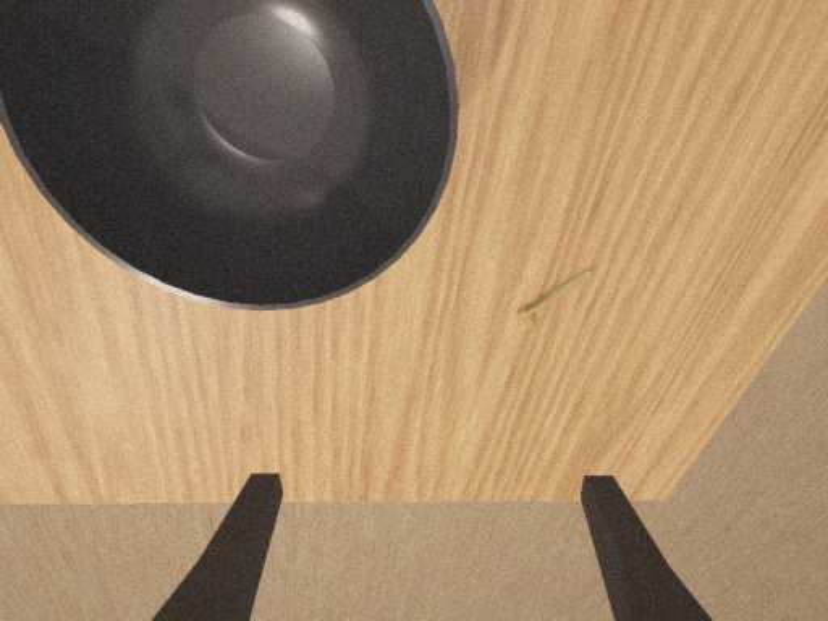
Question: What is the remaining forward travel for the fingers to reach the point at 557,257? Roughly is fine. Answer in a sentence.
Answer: That'd be 196 mm.

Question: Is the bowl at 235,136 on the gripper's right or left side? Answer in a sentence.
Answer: I'm going with left.

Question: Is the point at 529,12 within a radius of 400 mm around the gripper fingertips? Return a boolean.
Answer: true

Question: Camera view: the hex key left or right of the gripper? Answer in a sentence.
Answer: For the hex key, it's right.

